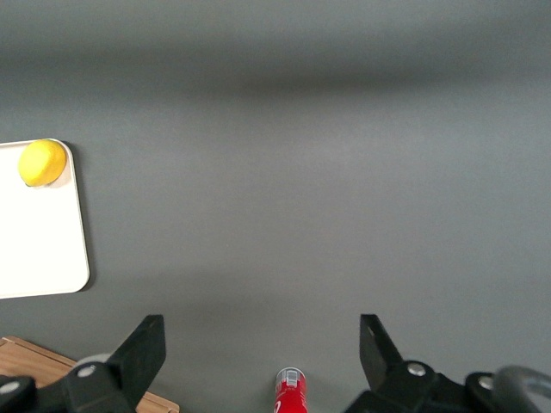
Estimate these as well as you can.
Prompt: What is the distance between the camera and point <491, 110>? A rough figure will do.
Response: 549mm

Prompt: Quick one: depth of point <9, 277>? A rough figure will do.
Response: 581mm

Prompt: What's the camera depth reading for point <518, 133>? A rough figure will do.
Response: 552mm

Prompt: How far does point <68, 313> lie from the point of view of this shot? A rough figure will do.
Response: 585mm

